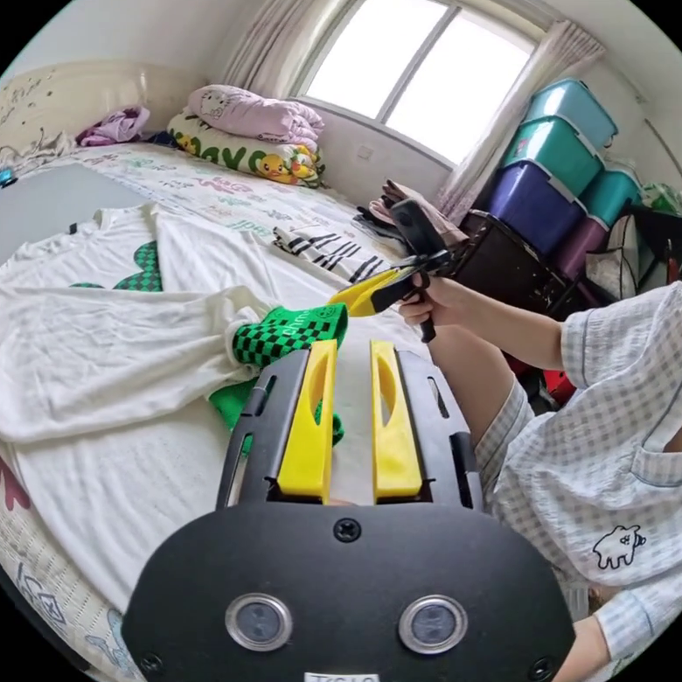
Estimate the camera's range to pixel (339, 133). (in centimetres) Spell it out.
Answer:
one hundred thirty-nine centimetres
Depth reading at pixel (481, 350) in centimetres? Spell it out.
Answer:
forty-eight centimetres
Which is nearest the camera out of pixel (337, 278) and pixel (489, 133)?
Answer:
pixel (337, 278)
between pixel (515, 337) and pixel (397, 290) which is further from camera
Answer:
pixel (515, 337)
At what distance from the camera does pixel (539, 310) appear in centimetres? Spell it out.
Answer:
one hundred three centimetres
